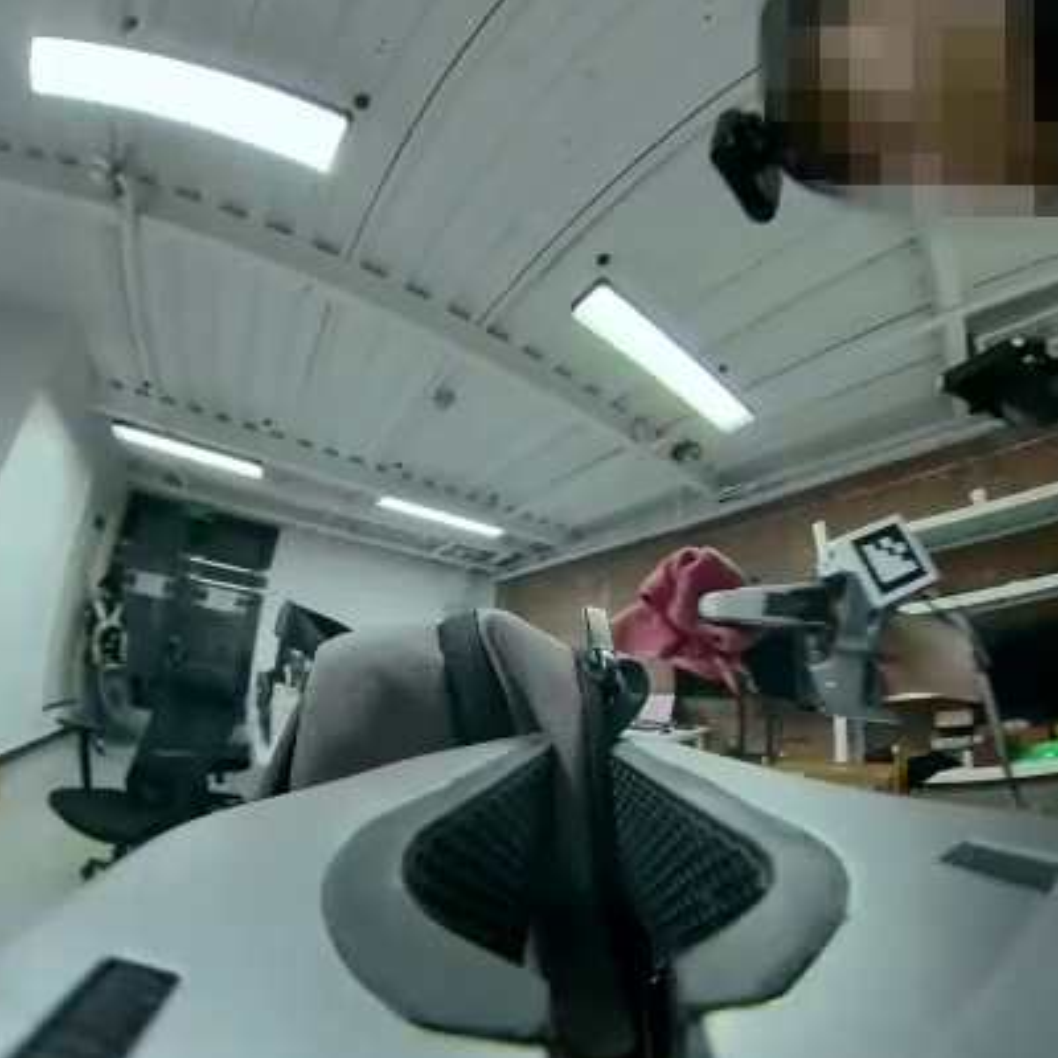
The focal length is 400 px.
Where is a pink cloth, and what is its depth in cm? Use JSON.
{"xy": [662, 628], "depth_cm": 35.6}
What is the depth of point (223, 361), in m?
2.079
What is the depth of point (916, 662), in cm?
24.3
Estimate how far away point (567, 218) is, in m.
1.440
